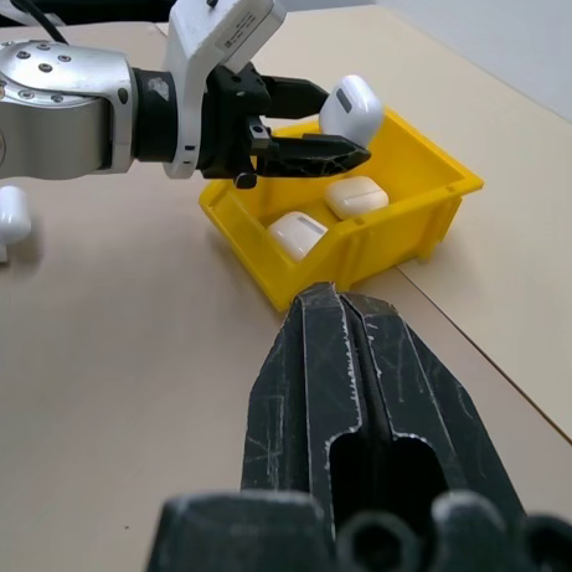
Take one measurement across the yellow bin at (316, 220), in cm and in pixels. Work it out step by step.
Physical span ≈ 17.6 cm
Edges: (236, 253), (459, 163)
Apparent span = √((459 − 236)² + (253 − 163)²) = 240 px
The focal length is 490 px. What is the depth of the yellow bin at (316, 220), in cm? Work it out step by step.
Depth = focal length × physical span / apparent span = 490 × 17.6 / 240 = 35.9 cm
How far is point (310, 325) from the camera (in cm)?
7.4
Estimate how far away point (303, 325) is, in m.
0.074
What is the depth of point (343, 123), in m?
0.320
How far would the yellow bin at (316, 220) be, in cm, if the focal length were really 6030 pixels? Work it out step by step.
Depth = focal length × physical span / apparent span = 6030 × 17.6 / 240 = 442.2 cm
